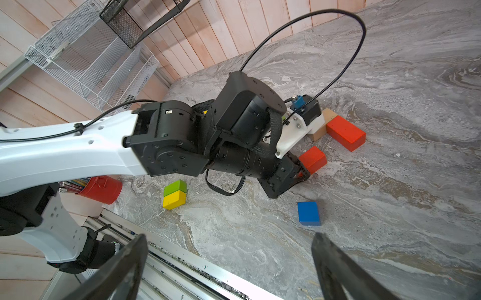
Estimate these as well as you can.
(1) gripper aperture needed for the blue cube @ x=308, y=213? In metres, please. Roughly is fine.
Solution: Around 0.03 metres
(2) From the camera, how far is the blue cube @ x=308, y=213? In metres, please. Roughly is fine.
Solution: Around 0.28 metres
